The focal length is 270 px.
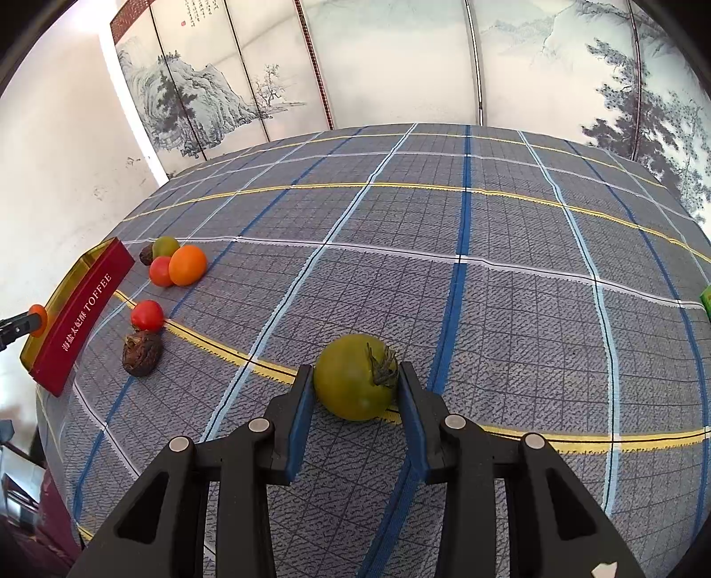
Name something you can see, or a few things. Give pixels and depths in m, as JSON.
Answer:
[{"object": "green tomato", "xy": [351, 378], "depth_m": 0.102}]

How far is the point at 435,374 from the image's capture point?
0.414ft

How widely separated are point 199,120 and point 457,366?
1.65 metres

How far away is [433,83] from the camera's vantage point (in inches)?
22.84

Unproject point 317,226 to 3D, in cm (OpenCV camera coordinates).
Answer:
(-3.3, -6.9, 23.8)

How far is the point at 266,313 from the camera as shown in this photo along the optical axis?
17.7 cm

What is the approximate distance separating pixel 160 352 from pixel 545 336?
25.7 cm

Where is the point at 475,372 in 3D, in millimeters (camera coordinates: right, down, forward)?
(59, 33, 122)

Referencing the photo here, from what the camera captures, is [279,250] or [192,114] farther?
[192,114]

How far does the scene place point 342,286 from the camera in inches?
7.09

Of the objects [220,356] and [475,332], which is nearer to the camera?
[475,332]

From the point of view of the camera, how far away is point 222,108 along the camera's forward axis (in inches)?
39.15

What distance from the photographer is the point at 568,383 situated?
0.340ft

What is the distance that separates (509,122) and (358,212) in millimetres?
701

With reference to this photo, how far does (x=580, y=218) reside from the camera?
0.603ft

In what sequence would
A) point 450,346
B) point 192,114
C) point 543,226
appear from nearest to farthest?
point 450,346 < point 543,226 < point 192,114

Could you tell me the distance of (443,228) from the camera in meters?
0.20

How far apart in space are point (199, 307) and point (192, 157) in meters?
1.64
